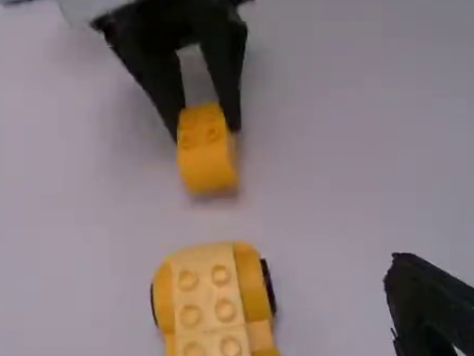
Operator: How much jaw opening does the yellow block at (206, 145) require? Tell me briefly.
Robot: About 3.4 cm, judging by the image.
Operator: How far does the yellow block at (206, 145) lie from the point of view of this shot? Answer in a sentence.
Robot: I'd say 24.9 cm.
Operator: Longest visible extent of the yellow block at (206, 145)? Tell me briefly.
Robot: About 5.5 cm.
